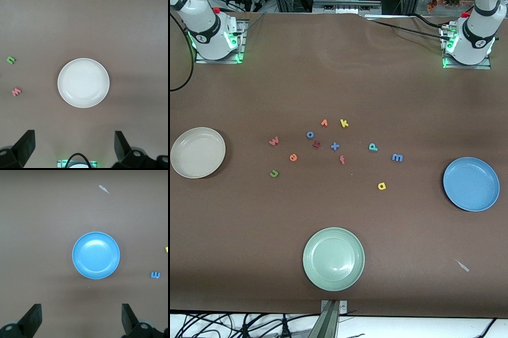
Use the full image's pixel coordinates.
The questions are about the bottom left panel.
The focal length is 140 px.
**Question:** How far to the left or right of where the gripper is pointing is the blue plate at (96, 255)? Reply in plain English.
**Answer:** To be in line with the blue plate at (96, 255), the fingertips should slide 35 mm right.

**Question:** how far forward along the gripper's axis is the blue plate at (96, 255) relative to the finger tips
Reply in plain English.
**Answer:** The gripper's remaining advance to be level with the blue plate at (96, 255) is 421 mm.

